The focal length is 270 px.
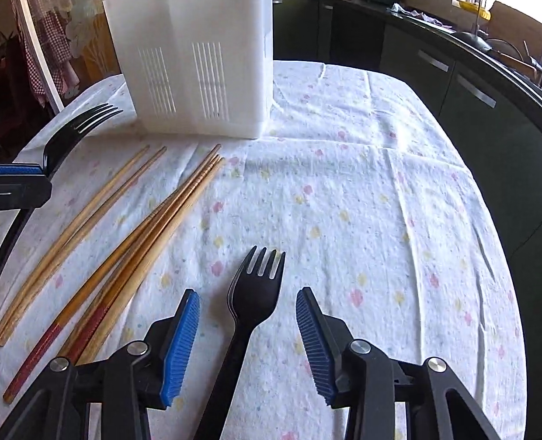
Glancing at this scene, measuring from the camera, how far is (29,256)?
158mm

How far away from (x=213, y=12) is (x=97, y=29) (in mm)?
1562

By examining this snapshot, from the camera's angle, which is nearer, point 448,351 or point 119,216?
point 448,351

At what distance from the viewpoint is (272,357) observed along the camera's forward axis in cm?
12.8

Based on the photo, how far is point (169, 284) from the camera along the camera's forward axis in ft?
0.502

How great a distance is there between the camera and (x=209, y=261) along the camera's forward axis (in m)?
0.164

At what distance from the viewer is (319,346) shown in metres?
0.083

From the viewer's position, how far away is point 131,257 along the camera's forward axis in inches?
6.25

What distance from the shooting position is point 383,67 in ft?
2.705

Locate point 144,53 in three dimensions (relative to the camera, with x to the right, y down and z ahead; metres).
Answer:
(-0.105, -0.147, 0.183)

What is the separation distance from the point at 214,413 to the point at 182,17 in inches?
10.10

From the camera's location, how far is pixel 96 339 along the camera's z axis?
0.403 ft

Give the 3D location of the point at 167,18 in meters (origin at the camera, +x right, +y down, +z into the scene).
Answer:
(-0.075, -0.159, 0.154)

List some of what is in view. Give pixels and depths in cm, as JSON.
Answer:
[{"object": "caddy", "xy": [199, 53], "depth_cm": 17.9}, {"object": "white floral cloth", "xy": [356, 215], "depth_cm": 18.9}]

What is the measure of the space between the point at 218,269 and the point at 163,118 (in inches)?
6.72

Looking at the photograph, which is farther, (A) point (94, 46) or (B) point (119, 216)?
(A) point (94, 46)

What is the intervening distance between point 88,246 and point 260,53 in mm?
197

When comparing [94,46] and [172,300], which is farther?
[94,46]
